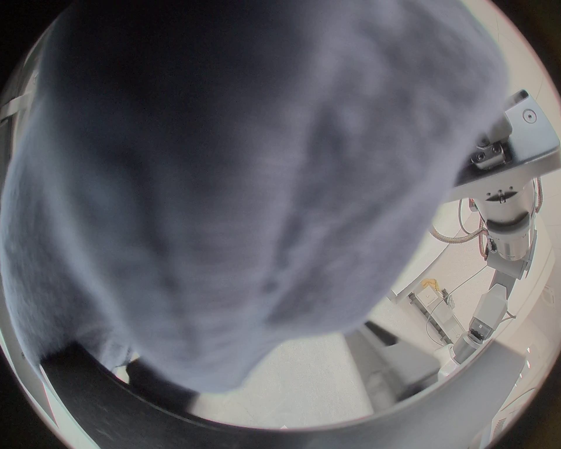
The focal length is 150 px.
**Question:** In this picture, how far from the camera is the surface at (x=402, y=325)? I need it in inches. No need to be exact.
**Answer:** ~40 inches

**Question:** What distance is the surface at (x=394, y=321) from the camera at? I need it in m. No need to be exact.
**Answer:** ~1.00 meters

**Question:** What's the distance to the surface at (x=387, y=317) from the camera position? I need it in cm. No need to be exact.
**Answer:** ~101 centimeters

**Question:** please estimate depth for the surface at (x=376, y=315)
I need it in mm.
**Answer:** ~963 millimeters

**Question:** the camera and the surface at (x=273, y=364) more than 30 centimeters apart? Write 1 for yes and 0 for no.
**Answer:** 1

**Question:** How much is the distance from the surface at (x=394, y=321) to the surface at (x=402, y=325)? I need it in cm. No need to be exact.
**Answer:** ~16 centimeters

